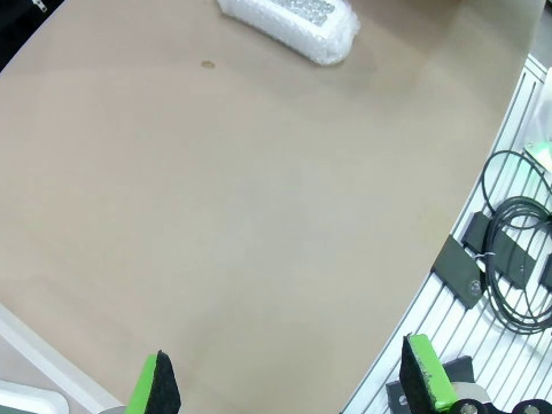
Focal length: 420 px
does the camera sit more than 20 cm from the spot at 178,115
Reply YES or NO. YES
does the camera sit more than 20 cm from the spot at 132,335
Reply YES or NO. YES
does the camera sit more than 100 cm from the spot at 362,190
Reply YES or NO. NO
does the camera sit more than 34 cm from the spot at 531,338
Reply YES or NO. YES
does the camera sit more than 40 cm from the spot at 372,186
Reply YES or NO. YES
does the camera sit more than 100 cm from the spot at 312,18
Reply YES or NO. NO
